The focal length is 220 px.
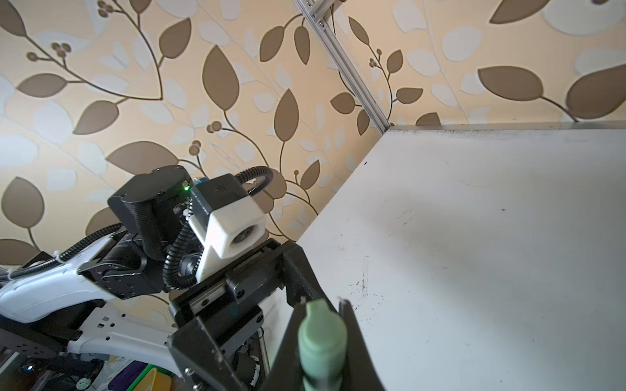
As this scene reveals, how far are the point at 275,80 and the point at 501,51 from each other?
0.555 m

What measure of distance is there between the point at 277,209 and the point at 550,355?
2.230 feet

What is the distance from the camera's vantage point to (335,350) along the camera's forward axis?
0.063m

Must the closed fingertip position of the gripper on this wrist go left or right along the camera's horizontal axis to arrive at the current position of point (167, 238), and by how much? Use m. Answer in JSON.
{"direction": "left", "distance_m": 0.146}

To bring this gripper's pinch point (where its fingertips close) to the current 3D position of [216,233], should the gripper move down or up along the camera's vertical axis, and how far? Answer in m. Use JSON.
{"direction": "up", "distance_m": 0.025}

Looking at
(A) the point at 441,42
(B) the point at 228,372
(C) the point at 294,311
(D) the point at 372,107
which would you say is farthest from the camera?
(D) the point at 372,107

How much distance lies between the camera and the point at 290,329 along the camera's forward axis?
0.249ft

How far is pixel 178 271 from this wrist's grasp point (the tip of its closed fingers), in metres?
0.167

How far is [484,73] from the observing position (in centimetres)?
45.0

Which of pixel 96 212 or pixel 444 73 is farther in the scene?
pixel 96 212

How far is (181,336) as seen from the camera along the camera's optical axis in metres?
0.146

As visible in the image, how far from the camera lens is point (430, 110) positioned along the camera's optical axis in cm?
63.3

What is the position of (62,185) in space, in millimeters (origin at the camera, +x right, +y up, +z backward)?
(-639, 10, -541)

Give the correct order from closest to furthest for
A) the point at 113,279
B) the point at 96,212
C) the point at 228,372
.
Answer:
the point at 228,372 < the point at 113,279 < the point at 96,212

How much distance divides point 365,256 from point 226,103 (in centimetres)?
55.6

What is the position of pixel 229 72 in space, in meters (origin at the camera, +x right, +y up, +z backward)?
(-0.263, 0.317, -0.628)

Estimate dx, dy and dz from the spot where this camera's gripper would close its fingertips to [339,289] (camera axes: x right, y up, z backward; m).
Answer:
(0.044, -0.162, -0.406)

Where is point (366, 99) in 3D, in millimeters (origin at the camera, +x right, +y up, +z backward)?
(166, 305, -791)

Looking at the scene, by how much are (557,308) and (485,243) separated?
0.356ft

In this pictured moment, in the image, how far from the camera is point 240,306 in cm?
20.0

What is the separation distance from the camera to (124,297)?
9.62 inches

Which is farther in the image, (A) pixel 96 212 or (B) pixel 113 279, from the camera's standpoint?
(A) pixel 96 212

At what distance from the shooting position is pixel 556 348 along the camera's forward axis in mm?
245

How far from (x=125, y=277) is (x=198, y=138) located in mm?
488

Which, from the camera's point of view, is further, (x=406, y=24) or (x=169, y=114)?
(x=169, y=114)

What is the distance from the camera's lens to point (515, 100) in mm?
444

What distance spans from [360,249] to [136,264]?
42.4 cm
